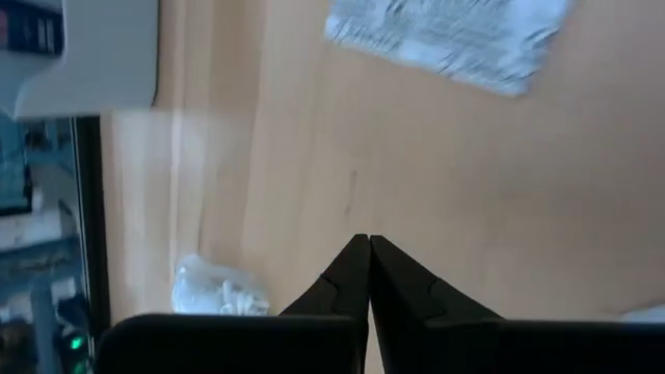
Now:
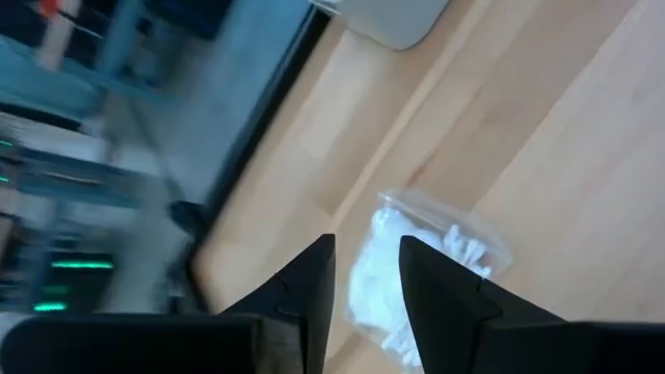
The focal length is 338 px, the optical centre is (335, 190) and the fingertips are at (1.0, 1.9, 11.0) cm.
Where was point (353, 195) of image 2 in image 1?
[172, 266]
